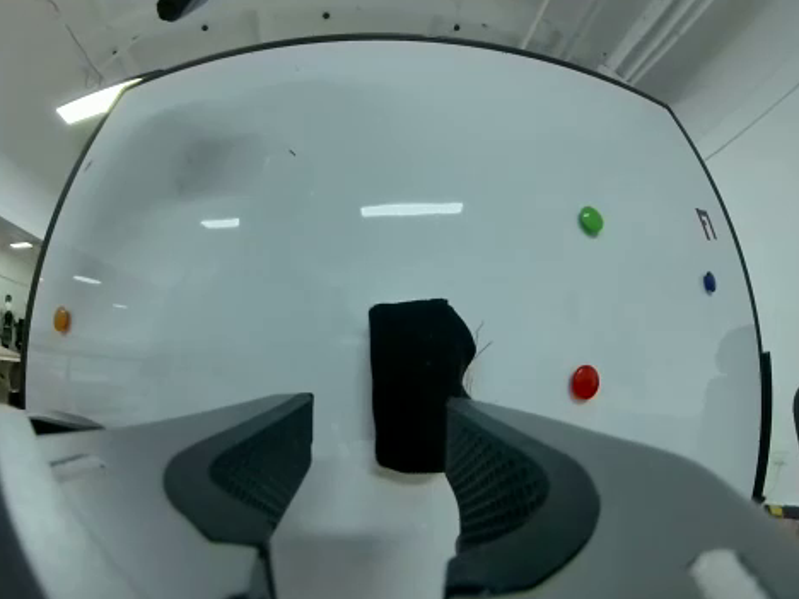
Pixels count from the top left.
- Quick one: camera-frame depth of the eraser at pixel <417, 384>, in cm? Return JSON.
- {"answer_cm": 16.3}
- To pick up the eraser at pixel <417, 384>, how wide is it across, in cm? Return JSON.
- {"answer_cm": 6.2}
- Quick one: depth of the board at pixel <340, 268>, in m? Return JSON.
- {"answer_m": 0.216}
